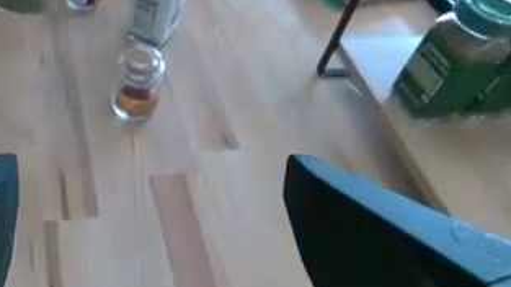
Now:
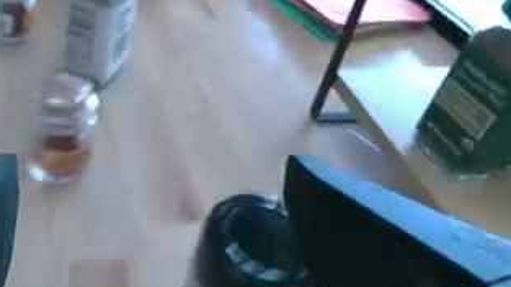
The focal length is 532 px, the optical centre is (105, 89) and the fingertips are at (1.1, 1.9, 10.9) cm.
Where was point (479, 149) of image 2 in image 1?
[432, 102]
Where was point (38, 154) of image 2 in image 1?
[121, 100]
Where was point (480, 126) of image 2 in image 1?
[433, 87]
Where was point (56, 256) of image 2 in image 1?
[138, 172]
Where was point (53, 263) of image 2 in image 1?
[136, 177]
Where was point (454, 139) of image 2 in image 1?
[416, 95]
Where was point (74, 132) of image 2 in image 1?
[148, 87]
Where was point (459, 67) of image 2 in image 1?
[424, 45]
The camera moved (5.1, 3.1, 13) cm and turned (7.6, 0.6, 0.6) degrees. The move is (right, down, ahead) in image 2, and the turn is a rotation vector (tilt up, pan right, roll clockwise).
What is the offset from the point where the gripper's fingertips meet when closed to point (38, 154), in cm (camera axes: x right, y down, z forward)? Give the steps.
Match in image 1: (121, 100)
Lens distortion: small
Corrected for the turn = (121, 100) rotated by (-7.6, -0.6, -0.6) degrees = (116, 171)
Disparity in x = 116 - 38 = 78 px
Pixels from centre = 116 - 105 = 11 px
Depth = (focal length * move right - pixels from centre * move ahead) / disparity = (532 * 5.1 - 11 * 13) / 78 = (2713.2 - 143) / 78 = 2570.2 / 78 = 33.0 cm
Right of the camera = (x - centre x) * depth / focal length = (38 - 105) * 33.0 / 532 = -4.2 cm
Down from the camera = (y - centre y) * depth / focal length = (154 - 89) * 33.0 / 532 = 4.0 cm
From the fingertips = (right, down, depth) - fingertips = (-4.2, 4.0, 33.0) - (1.1, 1.9, 10.9) = (-5.3, 2.1, 22.1) cm
Between the fingers? no
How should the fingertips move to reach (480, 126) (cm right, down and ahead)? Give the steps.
Match in image 1: (433, 87)
Lens distortion: small
Corrected for the turn = (433, 87) rotated by (-7.6, -0.6, -0.6) degrees = (428, 154)
Disparity in x = 428 - 480 = -52 px
Pixels from centre = 428 - 105 = 323 px
Depth = (focal length * move right - pixels from centre * move ahead) / disparity = (532 * 5.1 - 323 * 13) / (-52) = (2713.2 - 4199) / (-52) = -1485.8 / (-52) = 28.6 cm
Right of the camera ~ 20.4 cm
Down from the camera ~ 2.0 cm
From the fingertips = (right, down, depth) - fingertips = (20.4, 2.0, 28.6) - (1.1, 1.9, 10.9) = (19.3, 0.1, 17.7) cm
Between the fingers? no
